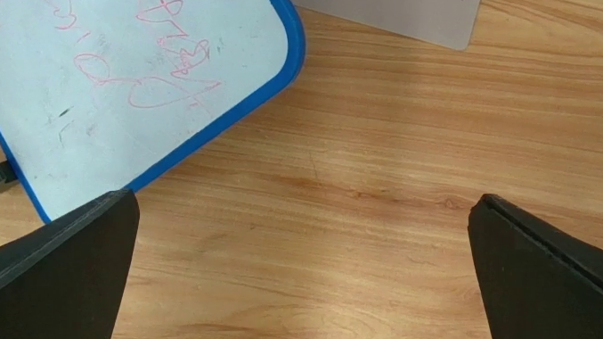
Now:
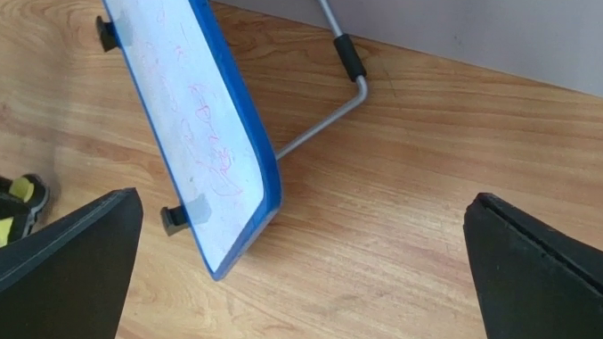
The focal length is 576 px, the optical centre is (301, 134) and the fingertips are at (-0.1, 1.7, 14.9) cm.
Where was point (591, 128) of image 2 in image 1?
[426, 67]
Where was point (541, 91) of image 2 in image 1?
[389, 38]
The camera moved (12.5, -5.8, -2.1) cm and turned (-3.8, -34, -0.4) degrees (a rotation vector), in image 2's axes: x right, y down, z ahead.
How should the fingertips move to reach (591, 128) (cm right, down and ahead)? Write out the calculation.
In image 1: (426, 67)
Lens distortion: small
Without the rotation = (426, 67) rotated by (3.8, 34, 0.4) degrees = (909, -7)
Disparity in x = 909 - 591 = 318 px
Pixels from centre = 909 - 301 = 608 px
Depth = (focal length * move right - pixels from centre * move ahead) / disparity = (576 * 12.5 - 608 * (-2.1)) / 318 = (7200 - (-1276.8)) / 318 = 8476.8 / 318 = 26.7 cm
Right of the camera = (x - centre x) * depth / focal length = (591 - 301) * 26.7 / 576 = 13.4 cm
Down from the camera = (y - centre y) * depth / focal length = (128 - 134) * 26.7 / 576 = -0.3 cm
From the fingertips = (right, down, depth) - fingertips = (13.4, -0.3, 26.7) - (-0.1, 1.7, 14.9) = (13.5, -2.0, 11.8) cm
Between the fingers? no
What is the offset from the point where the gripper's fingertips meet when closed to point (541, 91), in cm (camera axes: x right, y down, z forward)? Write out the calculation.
In image 1: (389, 38)
Lens distortion: small
Without the rotation = (389, 38) rotated by (3.8, 34, 0.4) degrees = (840, -42)
Disparity in x = 840 - 541 = 299 px
Pixels from centre = 840 - 301 = 539 px
Depth = (focal length * move right - pixels from centre * move ahead) / disparity = (576 * 12.5 - 539 * (-2.1)) / 299 = (7200 - (-1131.9)) / 299 = 8331.9 / 299 = 27.9 cm
Right of the camera = (x - centre x) * depth / focal length = (541 - 301) * 27.9 / 576 = 11.6 cm
Down from the camera = (y - centre y) * depth / focal length = (91 - 134) * 27.9 / 576 = -2.1 cm
From the fingertips = (right, down, depth) - fingertips = (11.6, -2.1, 27.9) - (-0.1, 1.7, 14.9) = (11.7, -3.8, 13.0) cm
Between the fingers? no
